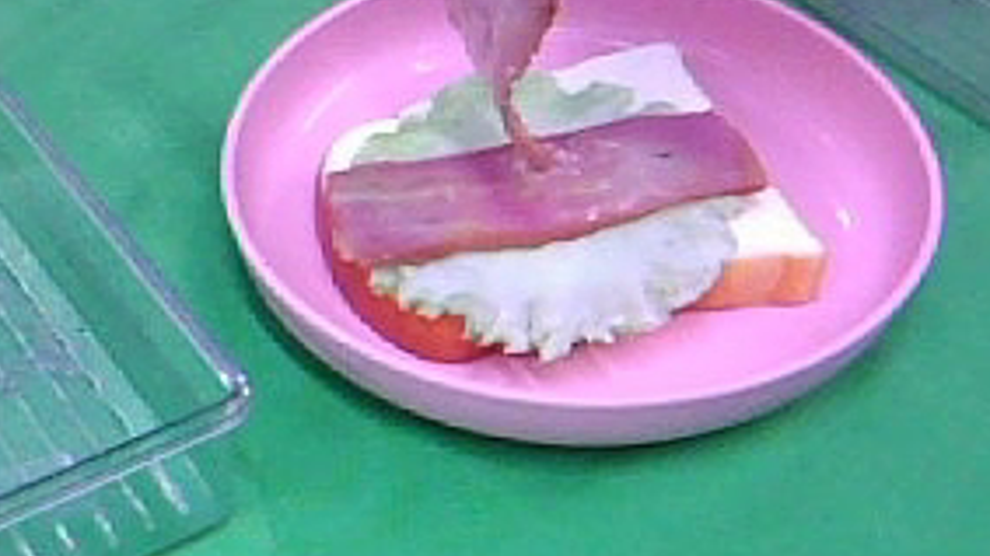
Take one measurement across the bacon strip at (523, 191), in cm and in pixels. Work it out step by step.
Real span ~ 12.6 cm
Edge pixels: (332, 224), (752, 152)
Span in the image = sqrt((752 - 332)**2 + (224 - 152)**2) = 426 px
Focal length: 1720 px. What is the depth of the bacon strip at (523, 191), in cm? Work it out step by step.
Depth = focal length * real span / span in the image = 1720 * 12.6 / 426 = 50.9 cm
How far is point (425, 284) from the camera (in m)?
0.490
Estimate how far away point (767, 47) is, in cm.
55.9
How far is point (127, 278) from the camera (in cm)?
46.9
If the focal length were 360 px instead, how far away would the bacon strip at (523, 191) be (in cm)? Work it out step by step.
Depth = focal length * real span / span in the image = 360 * 12.6 / 426 = 10.6 cm
